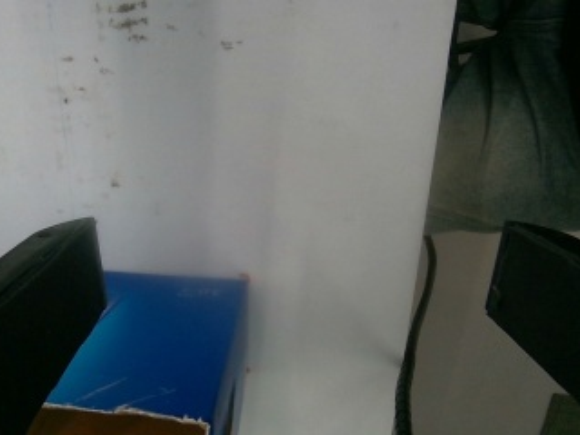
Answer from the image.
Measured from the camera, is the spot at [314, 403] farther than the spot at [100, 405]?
Yes

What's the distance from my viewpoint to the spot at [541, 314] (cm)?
About 8.2 centimeters from the camera.

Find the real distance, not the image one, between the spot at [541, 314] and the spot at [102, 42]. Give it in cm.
Close to 32.4 centimeters.

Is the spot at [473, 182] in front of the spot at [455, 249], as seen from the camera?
Yes

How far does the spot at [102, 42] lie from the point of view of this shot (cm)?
29.1 centimeters or so.

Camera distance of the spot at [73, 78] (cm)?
The spot at [73, 78] sits about 29.7 centimeters away.

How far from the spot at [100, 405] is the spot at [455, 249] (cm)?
Approximately 98.4 centimeters.

